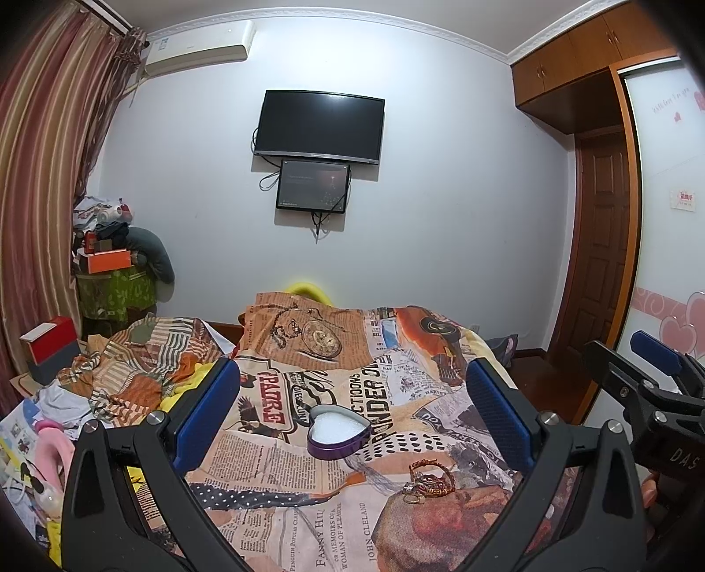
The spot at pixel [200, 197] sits 56.2 inches from the camera.
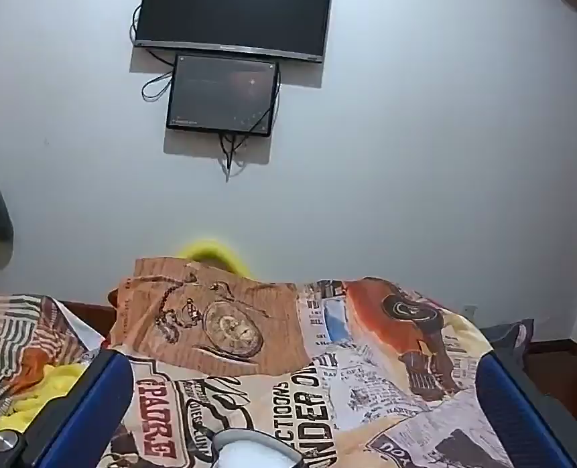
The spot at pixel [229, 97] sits 57.3 inches from the camera.
